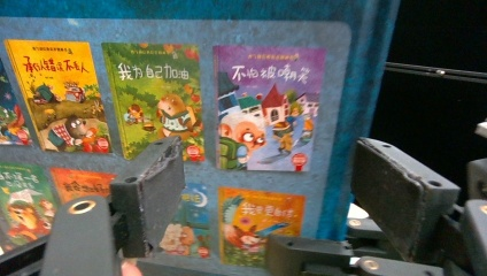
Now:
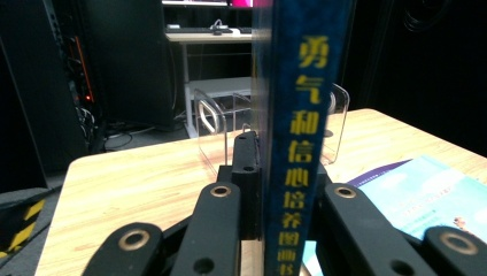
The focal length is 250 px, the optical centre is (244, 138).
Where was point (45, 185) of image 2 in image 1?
out of view
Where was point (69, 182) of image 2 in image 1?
out of view
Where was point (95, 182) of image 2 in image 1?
out of view
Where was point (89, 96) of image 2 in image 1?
out of view
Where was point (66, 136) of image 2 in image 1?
out of view
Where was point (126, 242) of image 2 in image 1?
on the gripper
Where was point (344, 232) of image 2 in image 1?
on the gripper
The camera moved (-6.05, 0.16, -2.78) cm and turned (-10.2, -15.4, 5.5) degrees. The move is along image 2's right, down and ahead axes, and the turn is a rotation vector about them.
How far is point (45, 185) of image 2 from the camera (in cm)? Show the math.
In image 1: out of view, so can't triangulate
Depth by eye ≈ 120.6 cm
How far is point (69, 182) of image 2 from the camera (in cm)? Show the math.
In image 1: out of view, so can't triangulate
Depth by eye ≈ 42.5 cm
